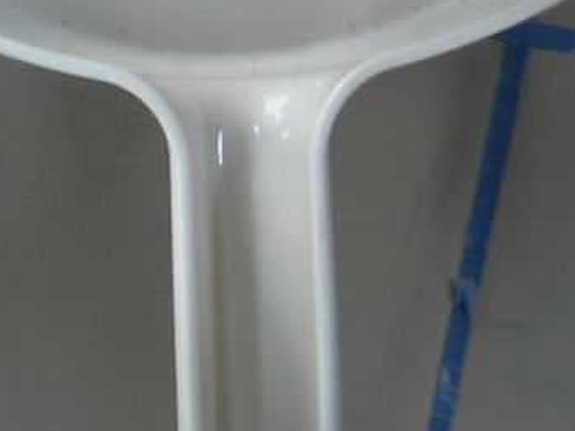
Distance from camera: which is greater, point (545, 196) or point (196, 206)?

point (545, 196)

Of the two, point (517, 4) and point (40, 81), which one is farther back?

point (40, 81)

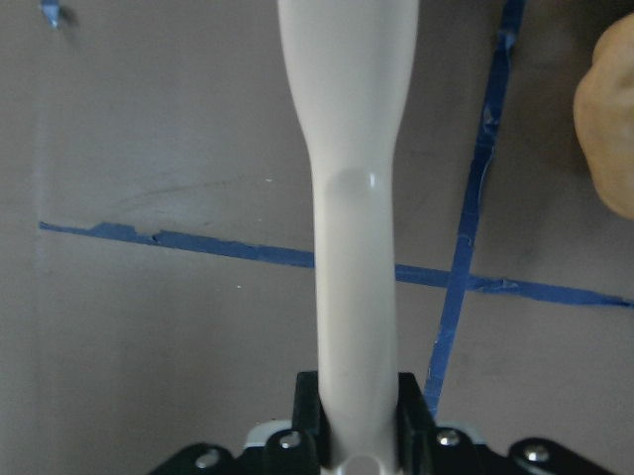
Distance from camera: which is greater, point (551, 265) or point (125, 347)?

point (125, 347)

